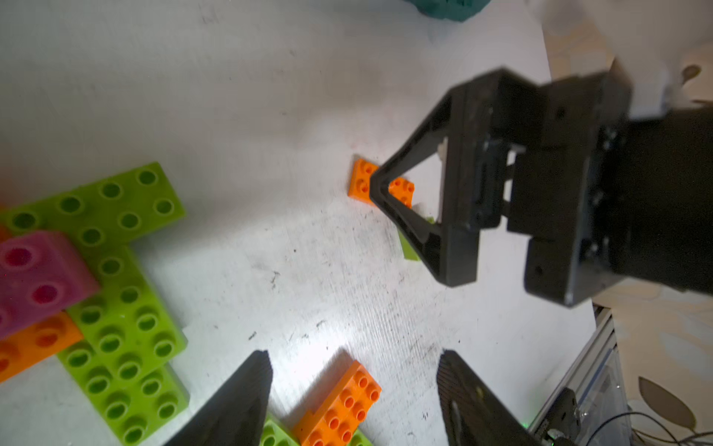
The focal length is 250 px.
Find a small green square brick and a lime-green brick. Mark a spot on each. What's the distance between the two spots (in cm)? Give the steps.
Small green square brick: at (120, 208), depth ≈ 12.7 cm
Lime-green brick: at (122, 319), depth ≈ 12.7 cm
Difference in the image plane ≈ 5.3 cm
Depth difference = 12.7 - 12.7 = 0.0 cm
Total distance = sqrt(difference in the image plane^2 + depth difference^2) = sqrt(5.3^2 + 0.0^2) = 5.3 cm
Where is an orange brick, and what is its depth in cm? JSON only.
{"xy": [325, 428], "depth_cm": 17.9}
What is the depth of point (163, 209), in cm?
13.6
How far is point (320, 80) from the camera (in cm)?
20.5
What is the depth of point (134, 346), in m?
0.129
